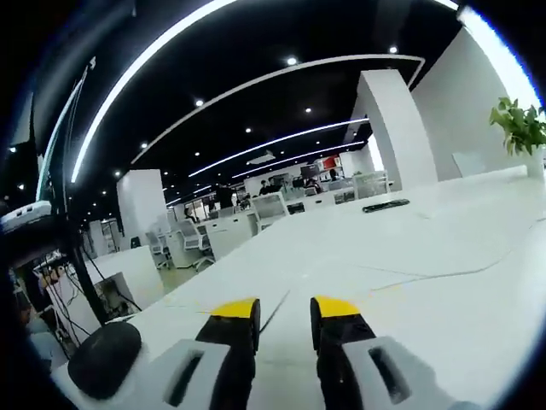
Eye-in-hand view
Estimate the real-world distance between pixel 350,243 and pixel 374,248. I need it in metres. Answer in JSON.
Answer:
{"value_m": 0.058}
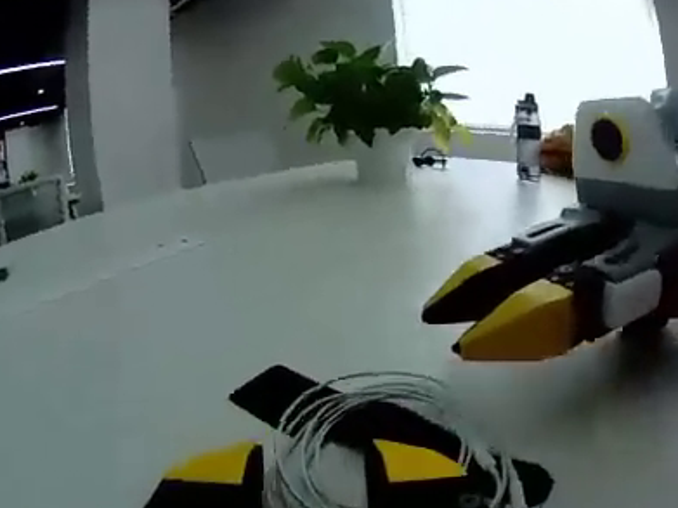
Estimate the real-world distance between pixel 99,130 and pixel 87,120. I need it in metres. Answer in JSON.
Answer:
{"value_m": 0.151}
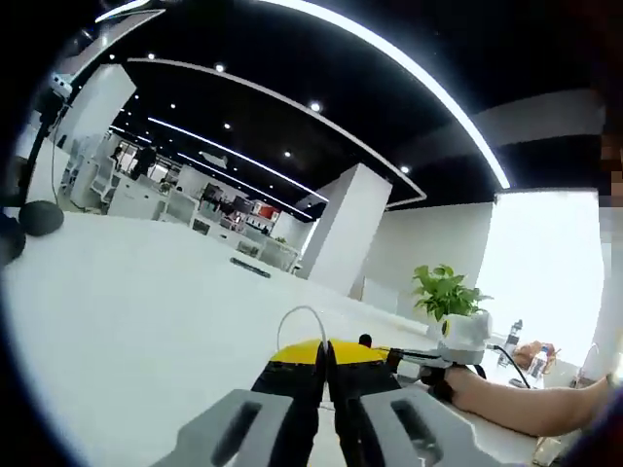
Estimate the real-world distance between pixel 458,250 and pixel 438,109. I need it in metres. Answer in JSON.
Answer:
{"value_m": 1.801}
